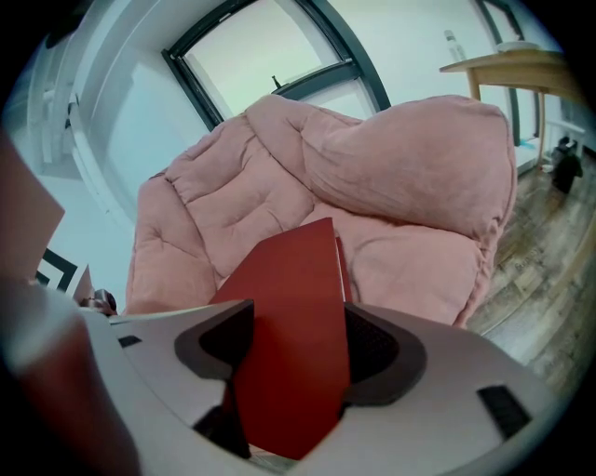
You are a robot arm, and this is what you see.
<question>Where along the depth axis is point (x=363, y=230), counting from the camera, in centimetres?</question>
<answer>22.2</answer>
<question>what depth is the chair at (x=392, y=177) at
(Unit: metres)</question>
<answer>0.139</answer>
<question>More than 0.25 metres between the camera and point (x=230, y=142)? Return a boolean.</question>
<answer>true</answer>
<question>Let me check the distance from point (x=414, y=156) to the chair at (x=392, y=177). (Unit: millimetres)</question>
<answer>35</answer>
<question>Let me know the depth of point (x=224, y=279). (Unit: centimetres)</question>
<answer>32.6</answer>
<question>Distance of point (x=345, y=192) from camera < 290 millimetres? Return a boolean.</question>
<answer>true</answer>
